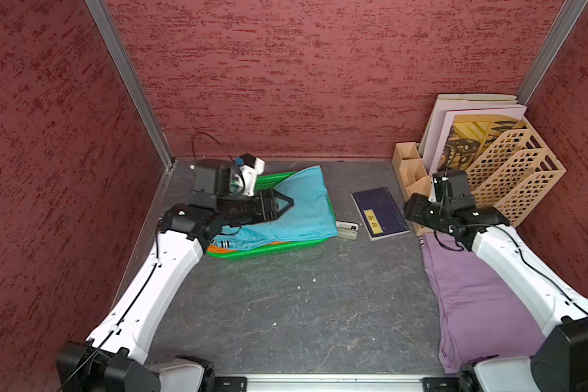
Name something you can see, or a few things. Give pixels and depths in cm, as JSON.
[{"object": "pale pink folder", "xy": [449, 106], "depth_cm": 99.4}]
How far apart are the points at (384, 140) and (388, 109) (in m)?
0.140
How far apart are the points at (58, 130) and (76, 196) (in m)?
0.157
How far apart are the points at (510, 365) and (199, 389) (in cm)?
56.6
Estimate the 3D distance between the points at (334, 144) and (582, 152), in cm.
71.4
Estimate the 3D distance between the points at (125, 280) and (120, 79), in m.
0.591
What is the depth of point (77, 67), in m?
0.788
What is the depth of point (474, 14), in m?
0.862
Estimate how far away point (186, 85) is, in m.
1.032
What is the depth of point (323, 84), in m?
1.021
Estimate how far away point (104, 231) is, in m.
0.898
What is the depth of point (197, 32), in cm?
89.5
